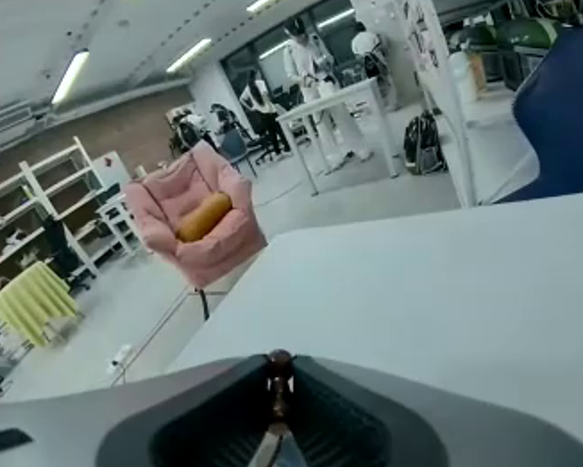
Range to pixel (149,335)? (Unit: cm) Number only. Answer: 161
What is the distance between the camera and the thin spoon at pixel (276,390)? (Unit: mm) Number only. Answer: 100
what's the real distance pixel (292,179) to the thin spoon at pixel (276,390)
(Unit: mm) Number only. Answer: 3129
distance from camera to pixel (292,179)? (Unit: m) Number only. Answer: 3.15
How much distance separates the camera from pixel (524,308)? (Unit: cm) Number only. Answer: 17
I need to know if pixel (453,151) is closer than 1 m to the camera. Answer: Nope
